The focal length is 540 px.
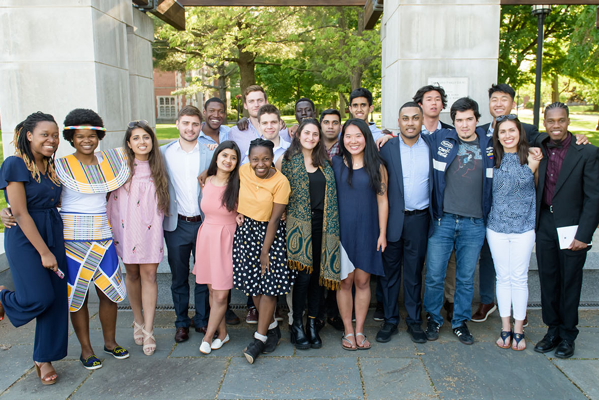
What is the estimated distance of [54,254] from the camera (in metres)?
3.78

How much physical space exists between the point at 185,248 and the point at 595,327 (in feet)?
12.0

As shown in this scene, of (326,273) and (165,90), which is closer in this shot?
(326,273)

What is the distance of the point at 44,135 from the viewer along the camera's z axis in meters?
3.64

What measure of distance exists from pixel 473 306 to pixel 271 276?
2.36 m

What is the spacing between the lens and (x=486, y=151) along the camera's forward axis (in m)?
4.29

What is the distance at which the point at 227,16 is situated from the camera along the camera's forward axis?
18.2 metres

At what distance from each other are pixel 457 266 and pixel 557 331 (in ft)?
3.00

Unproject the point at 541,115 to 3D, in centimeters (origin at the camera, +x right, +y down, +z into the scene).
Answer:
(2223, -776, 4989)

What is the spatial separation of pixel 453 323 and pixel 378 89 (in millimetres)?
17822

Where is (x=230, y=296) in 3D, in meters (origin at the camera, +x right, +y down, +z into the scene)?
(-0.70, 0.99, 5.45)

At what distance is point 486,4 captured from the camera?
6.01 metres

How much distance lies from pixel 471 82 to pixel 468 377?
3.48m

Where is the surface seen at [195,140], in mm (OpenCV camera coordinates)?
(-859, -493, 4477)

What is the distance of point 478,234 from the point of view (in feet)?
14.4

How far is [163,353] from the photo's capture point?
4.29 m

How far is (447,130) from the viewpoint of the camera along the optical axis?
14.5 ft

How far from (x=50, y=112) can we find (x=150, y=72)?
89.1 inches

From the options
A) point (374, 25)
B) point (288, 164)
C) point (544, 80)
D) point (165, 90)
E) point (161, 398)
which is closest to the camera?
point (161, 398)

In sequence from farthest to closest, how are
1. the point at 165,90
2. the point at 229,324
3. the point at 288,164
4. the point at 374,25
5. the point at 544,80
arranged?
1. the point at 165,90
2. the point at 544,80
3. the point at 374,25
4. the point at 229,324
5. the point at 288,164

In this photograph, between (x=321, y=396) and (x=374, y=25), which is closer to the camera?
(x=321, y=396)

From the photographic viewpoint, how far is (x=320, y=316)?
4.82m
